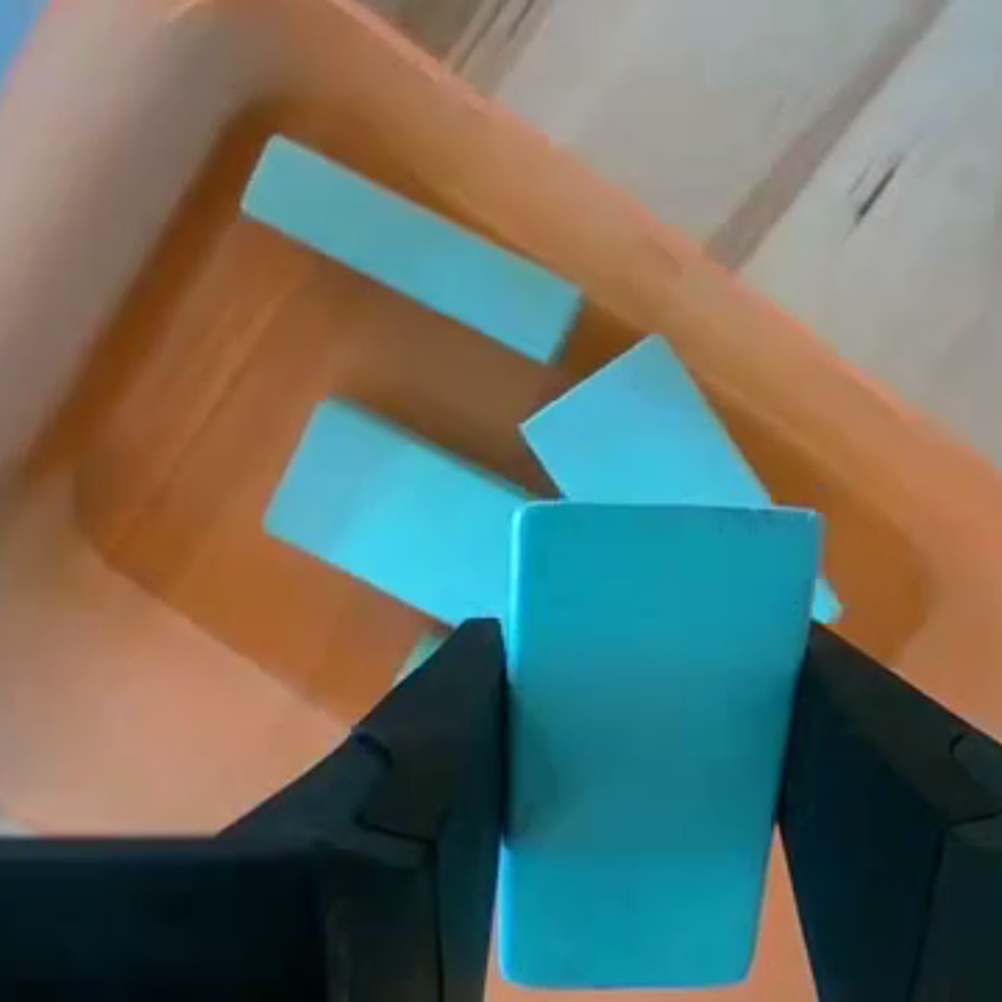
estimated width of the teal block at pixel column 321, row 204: 1.5 centimetres
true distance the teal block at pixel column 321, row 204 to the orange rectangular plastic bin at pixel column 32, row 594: 9.8 centimetres
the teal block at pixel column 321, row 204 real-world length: 6.1 centimetres
